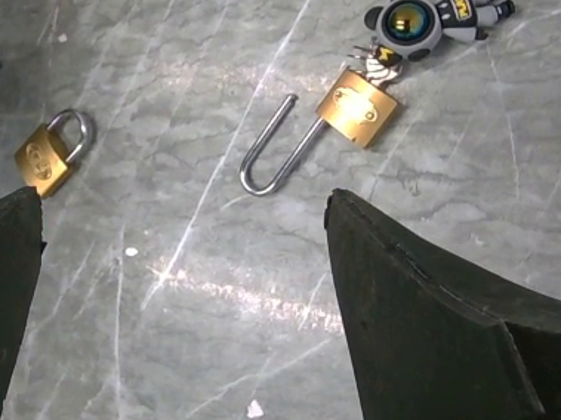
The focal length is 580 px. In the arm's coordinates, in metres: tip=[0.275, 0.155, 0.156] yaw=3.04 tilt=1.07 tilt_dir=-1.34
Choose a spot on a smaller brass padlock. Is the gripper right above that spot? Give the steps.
Smaller brass padlock: at (357, 108)
Going straight down, the gripper lands at: (356, 195)
Error right in the image ≈ 0.005 m
Error up in the image ≈ 0.040 m
Image right, in the arm's axes = (cos(yaw), sin(yaw)) = (cos(3.04), sin(3.04)) = (-0.995, 0.101)
Image up, in the arm's axes = (-sin(yaw), cos(yaw)) = (-0.101, -0.995)
Move = error right × image right + error up × image up = 0.005 × (-0.995, 0.101) + 0.040 × (-0.101, -0.995) = (-0.009, -0.039) m
Target = tip + move = (0.275, 0.155) + (-0.009, -0.039) = (0.266, 0.116) m
Length of the move = √((-0.009)² + (-0.039)²) = 0.040 m
Lined up (within 0.02 m)? 0.040 ≥ 0.02, so no
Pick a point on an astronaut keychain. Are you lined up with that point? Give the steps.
Astronaut keychain: at (409, 27)
Going straight down, the gripper lands at: (356, 195)
Error right in the image ≈ 0.030 m
Error up in the image ≈ 0.071 m
Image right, in the arm's axes = (cos(yaw), sin(yaw)) = (cos(3.04), sin(3.04)) = (-0.995, 0.101)
Image up, in the arm's axes = (-sin(yaw), cos(yaw)) = (-0.101, -0.995)
Move = error right × image right + error up × image up = 0.030 × (-0.995, 0.101) + 0.071 × (-0.101, -0.995) = (-0.037, -0.068) m
Target = tip + move = (0.275, 0.155) + (-0.037, -0.068) = (0.238, 0.087) m
Length of the move = √((-0.037)² + (-0.068)²) = 0.077 m
Lined up (within 0.02 m)? 0.077 ≥ 0.02, so no
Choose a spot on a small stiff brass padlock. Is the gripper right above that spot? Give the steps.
Small stiff brass padlock: at (48, 161)
Going straight down, the gripper lands at: (356, 195)
Error right in the image ≈ -0.185 m
Error up in the image ≈ 0.019 m
Image right, in the arm's axes = (cos(yaw), sin(yaw)) = (cos(3.04), sin(3.04)) = (-0.995, 0.101)
Image up, in the arm's axes = (-sin(yaw), cos(yaw)) = (-0.101, -0.995)
Move = error right × image right + error up × image up = -0.185 × (-0.995, 0.101) + 0.019 × (-0.101, -0.995) = (0.182, -0.038) m
Target = tip + move = (0.275, 0.155) + (0.182, -0.038) = (0.457, 0.117) m
Length of the move = √(0.182² + (-0.038)²) = 0.186 m
Lined up (within 0.02 m)? 0.186 ≥ 0.02, so no
